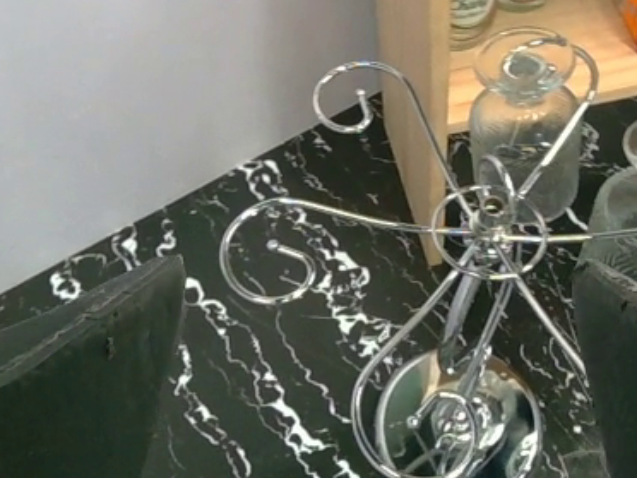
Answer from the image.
Comparing the spot at pixel x=567, y=227 with the spot at pixel x=430, y=161, the nearer to the camera is the spot at pixel x=430, y=161.
Comparing the spot at pixel x=410, y=369 with the spot at pixel x=324, y=158, the nearer to the camera is the spot at pixel x=410, y=369.
Comparing the spot at pixel x=41, y=442 with the spot at pixel x=240, y=122, the nearer to the camera is the spot at pixel x=41, y=442.
The spot at pixel x=567, y=227 and the spot at pixel x=430, y=161 sit about 22.8 cm from each other.
The spot at pixel x=315, y=391 lies at roughly 63.1 cm from the camera.
